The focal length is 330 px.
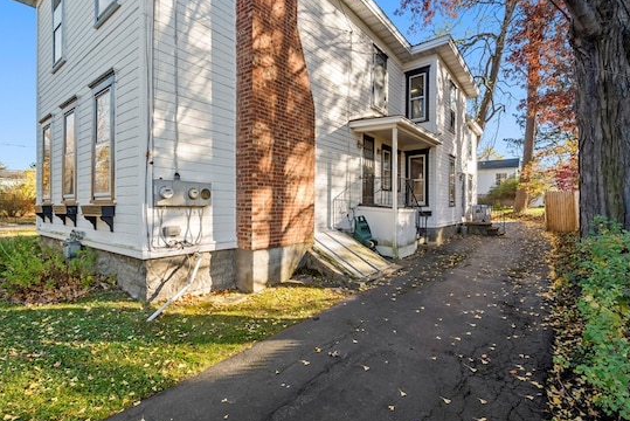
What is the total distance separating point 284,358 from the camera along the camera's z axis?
3618 millimetres

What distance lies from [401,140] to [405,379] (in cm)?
1021

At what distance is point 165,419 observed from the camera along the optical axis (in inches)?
101

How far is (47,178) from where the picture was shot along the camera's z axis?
927 cm

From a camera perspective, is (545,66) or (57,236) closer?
(57,236)

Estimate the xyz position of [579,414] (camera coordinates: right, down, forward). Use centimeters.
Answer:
(214, 165, 263)

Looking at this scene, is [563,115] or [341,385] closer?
[341,385]

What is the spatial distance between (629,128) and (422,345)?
5.59 m

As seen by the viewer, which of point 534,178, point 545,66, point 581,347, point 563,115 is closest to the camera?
point 581,347

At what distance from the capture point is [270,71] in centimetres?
677

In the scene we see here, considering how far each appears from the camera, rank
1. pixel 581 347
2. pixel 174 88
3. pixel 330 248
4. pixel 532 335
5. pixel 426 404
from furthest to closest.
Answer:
pixel 330 248
pixel 174 88
pixel 532 335
pixel 581 347
pixel 426 404

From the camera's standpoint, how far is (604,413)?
2.62 meters

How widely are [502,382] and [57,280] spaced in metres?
7.18

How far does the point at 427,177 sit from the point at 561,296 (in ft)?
25.7

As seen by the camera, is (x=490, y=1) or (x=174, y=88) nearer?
(x=174, y=88)

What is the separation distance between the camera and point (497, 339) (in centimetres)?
416

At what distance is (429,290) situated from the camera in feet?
20.8

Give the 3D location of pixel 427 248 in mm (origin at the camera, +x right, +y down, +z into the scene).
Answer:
(3901, 1335, 11416)

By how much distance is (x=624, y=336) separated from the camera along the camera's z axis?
2705 mm

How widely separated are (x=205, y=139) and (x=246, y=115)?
0.94m

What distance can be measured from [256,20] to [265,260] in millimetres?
4660

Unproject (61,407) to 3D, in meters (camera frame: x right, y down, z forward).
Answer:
(-2.11, 1.64, 2.69)

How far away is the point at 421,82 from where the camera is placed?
44.3 ft
